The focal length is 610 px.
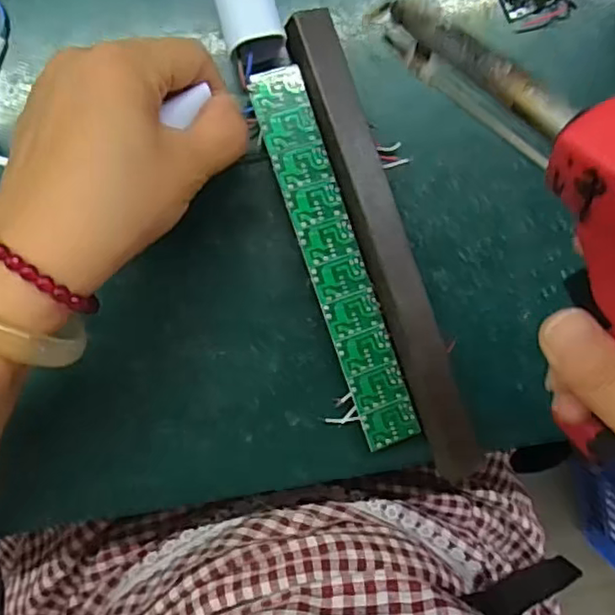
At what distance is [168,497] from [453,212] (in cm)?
20.8

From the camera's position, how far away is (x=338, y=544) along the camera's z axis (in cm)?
34.8

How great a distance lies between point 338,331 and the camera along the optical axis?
29.9 cm

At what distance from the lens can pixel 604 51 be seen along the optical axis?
31.3 centimetres

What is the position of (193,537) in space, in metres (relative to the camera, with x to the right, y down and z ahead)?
(-0.071, 0.143, 0.380)

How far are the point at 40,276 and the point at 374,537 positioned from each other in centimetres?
24.8

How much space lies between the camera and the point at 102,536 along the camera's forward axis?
0.41m

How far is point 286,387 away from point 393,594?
10.8 centimetres

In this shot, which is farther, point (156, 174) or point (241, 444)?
point (241, 444)

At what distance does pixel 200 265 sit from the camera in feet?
1.02

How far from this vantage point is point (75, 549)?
40.5cm

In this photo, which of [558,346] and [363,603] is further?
[363,603]

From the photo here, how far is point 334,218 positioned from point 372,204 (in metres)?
0.02

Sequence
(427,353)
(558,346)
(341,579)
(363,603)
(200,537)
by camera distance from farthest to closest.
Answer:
(200,537) → (341,579) → (427,353) → (363,603) → (558,346)

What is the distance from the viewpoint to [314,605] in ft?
0.91

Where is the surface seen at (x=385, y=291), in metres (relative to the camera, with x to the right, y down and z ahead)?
(0.038, -0.008, 0.298)

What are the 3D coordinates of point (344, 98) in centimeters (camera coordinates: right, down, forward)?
(1.7, -10.0, 29.1)

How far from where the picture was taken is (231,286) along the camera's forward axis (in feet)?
1.03

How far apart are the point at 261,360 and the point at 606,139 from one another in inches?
7.72

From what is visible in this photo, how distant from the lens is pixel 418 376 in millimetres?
303

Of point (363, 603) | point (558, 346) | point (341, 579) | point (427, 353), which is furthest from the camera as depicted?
point (341, 579)

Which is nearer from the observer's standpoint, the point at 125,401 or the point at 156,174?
the point at 156,174

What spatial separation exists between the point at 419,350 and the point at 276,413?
8.0 cm
